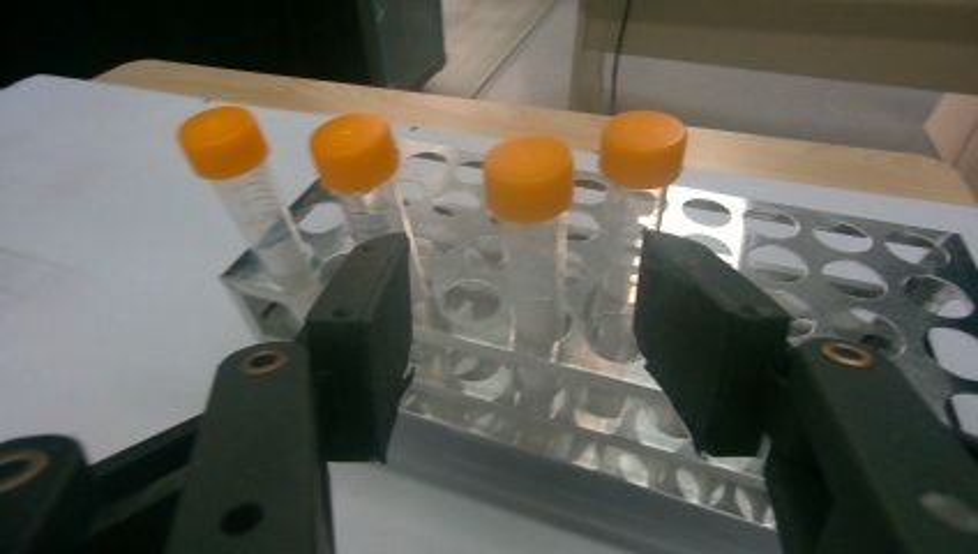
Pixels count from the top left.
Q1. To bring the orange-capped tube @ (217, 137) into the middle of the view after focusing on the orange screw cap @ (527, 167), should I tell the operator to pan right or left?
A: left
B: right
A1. A

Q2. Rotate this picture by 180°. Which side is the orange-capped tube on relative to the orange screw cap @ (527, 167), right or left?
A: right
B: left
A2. A

